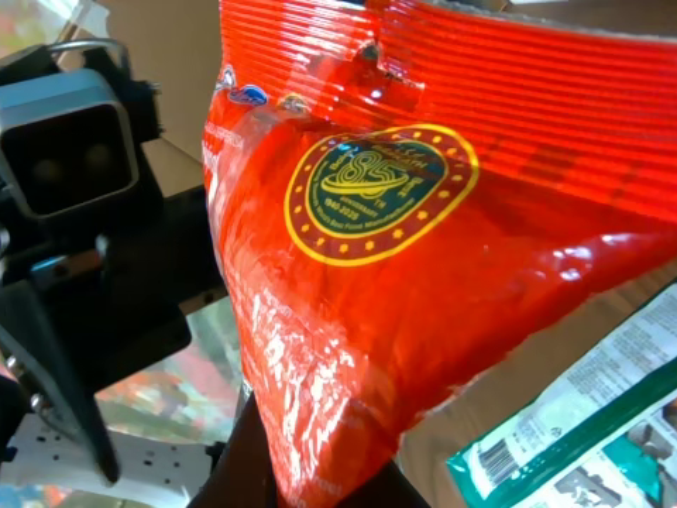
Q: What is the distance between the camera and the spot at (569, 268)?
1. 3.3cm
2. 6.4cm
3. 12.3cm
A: 2. 6.4cm
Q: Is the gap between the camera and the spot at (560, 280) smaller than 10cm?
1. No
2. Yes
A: 2. Yes
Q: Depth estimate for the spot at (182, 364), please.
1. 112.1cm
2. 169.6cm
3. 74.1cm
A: 1. 112.1cm
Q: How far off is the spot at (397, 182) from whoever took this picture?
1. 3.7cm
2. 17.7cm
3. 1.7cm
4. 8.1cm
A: 4. 8.1cm
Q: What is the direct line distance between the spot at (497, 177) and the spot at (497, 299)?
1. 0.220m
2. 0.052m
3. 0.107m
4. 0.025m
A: 4. 0.025m
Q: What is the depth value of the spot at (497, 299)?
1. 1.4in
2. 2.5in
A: 2. 2.5in
